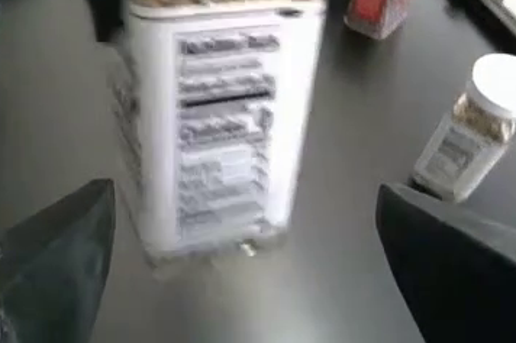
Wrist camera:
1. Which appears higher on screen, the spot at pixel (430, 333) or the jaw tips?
the jaw tips
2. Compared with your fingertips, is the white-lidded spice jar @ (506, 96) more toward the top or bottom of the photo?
top
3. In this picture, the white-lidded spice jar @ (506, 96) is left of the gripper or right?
right
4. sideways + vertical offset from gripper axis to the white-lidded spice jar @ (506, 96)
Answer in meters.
right: 0.174, down: 0.031
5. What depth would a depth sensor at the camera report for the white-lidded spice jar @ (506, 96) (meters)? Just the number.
0.283
